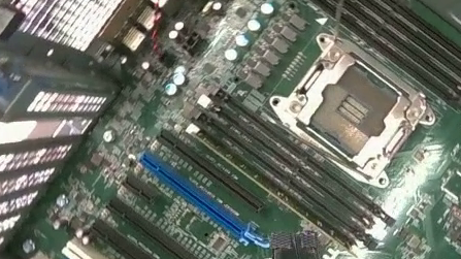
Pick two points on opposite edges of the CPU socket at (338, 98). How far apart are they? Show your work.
True size ≈ 8.5 cm
Edges: (305, 74), (401, 145)
Size in the image = √((401 − 305)² + (145 − 74)²) = 119 px
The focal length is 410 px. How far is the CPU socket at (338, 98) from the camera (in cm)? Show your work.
Depth = focal length × true size / size in the image = 410 × 8.5 / 119 = 29.3 cm
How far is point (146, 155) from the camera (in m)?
0.285
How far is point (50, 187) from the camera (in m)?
0.297
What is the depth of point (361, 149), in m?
0.289
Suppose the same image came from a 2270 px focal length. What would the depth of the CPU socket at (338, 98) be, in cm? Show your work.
Depth = focal length × true size / size in the image = 2270 × 8.5 / 119 = 162.1 cm
